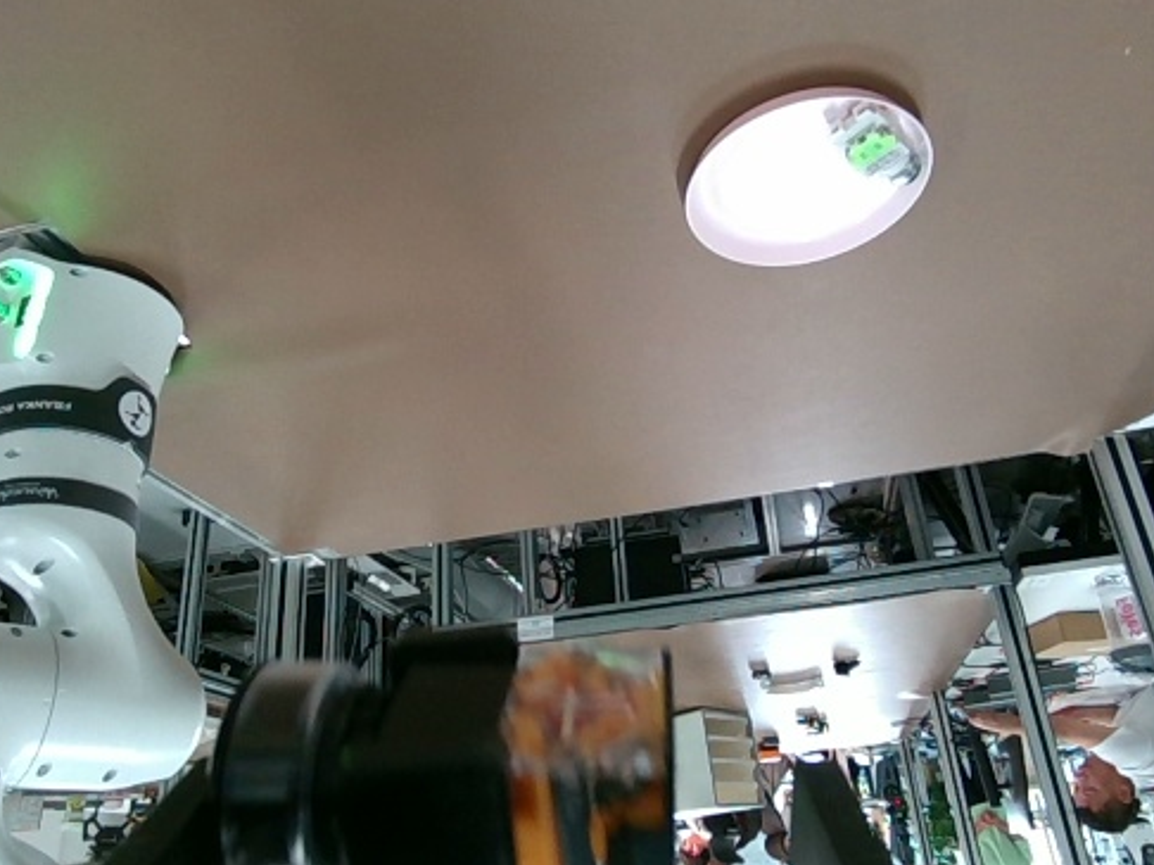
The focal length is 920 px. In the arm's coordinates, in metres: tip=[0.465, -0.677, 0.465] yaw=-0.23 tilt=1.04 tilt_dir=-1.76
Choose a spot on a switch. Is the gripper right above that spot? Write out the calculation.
Switch: at (582, 797)
Spot straight below the gripper: (522, 809)
Offset right in the image: about 0.011 m
Offset up in the image: about 0.023 m
Image right, in the arm's axes = (cos(yaw), sin(yaw)) = (cos(-0.23), sin(-0.23)) = (0.974, -0.228)
Image up, in the arm's axes = (-sin(yaw), cos(yaw)) = (0.228, 0.974)
Move = offset right * image right + offset up * image up = 0.011 * (0.974, -0.228) + 0.023 * (0.228, 0.974) = (0.016, 0.020) m
Goal = tip + move = (0.465, -0.677) + (0.016, 0.020) = (0.481, -0.657) m
Distance to move = sqrt(0.016^2 + 0.020^2) = 0.026 m
Lined up (within 0.02 m)? 0.026 >= 0.02, so no
